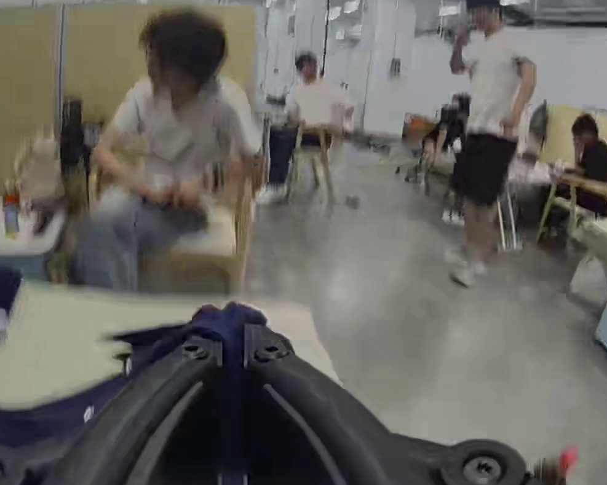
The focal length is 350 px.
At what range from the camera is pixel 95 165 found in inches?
39.96

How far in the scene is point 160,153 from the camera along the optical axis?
1059mm

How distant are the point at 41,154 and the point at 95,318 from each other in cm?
115.0

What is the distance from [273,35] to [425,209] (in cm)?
461.7

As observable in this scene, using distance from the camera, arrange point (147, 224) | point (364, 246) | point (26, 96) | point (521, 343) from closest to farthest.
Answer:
point (147, 224)
point (26, 96)
point (521, 343)
point (364, 246)

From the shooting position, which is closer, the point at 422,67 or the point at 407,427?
the point at 407,427

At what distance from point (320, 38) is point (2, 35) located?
20.323ft

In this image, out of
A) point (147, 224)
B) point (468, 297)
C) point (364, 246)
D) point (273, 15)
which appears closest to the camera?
point (147, 224)

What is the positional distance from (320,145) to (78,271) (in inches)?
97.01

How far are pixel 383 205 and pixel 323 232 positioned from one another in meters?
1.018

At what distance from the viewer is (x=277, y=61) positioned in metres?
6.028

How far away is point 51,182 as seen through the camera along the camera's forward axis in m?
1.358

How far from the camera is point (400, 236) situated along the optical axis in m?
2.649

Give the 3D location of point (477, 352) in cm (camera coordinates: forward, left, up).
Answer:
(151.3, -82.9, -53.3)

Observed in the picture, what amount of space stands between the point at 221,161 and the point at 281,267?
3.274ft

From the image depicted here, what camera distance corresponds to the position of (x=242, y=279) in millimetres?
1225

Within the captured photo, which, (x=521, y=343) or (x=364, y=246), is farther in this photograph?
(x=364, y=246)

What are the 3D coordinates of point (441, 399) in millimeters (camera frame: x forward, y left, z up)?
(1245, -550, -615)

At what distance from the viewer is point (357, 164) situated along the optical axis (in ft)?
15.889

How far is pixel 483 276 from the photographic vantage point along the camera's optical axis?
2.204 meters

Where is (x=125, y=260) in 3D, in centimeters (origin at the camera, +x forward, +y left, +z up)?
(86.8, 47.9, -6.1)

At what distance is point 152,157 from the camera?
41.93 inches

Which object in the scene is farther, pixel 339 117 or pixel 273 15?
pixel 273 15
